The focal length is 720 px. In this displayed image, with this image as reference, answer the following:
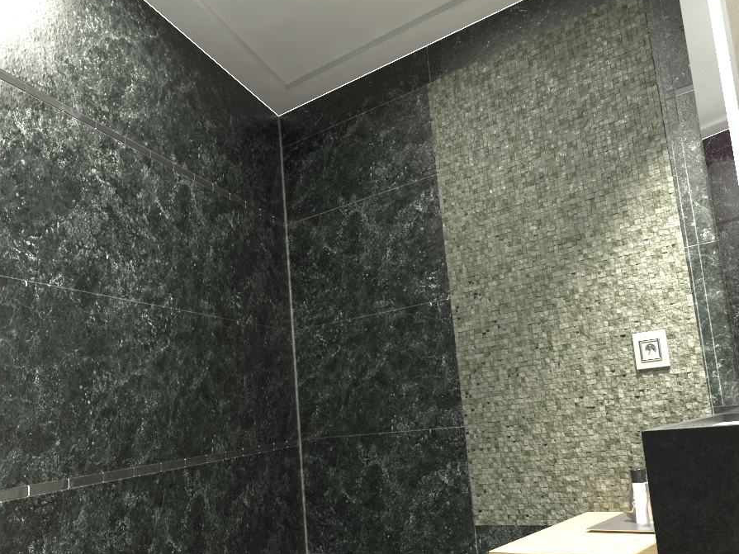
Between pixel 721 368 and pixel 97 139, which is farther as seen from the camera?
pixel 97 139

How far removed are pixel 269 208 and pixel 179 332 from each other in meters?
1.10

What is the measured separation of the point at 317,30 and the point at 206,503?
6.57 ft

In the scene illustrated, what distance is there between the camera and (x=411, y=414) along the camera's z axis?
3.21 m

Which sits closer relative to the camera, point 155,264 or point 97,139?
point 97,139

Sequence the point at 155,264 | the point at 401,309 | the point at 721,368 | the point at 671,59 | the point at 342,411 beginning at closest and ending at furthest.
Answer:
the point at 721,368 < the point at 671,59 < the point at 155,264 < the point at 401,309 < the point at 342,411

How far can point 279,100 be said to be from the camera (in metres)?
3.83

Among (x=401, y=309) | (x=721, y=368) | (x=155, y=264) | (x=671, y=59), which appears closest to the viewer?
(x=721, y=368)

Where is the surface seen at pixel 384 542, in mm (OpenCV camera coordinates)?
(67, 1199, 3261)

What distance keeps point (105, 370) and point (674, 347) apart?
1.87 meters

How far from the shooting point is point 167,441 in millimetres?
2638

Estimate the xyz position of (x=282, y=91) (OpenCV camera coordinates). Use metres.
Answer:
(-0.42, -0.93, 3.72)

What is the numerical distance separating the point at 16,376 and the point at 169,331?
0.73m

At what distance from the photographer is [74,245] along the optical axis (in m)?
2.33

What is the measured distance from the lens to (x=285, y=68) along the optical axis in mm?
3554

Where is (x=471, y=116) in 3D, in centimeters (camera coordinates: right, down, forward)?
(44, -69, 310)

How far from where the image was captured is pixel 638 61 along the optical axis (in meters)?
2.57

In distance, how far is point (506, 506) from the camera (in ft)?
9.27

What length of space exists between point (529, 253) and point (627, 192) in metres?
0.47

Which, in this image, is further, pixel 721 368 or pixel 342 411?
pixel 342 411

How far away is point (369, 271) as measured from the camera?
11.3ft

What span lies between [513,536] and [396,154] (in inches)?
69.4

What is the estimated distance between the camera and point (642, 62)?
2561mm
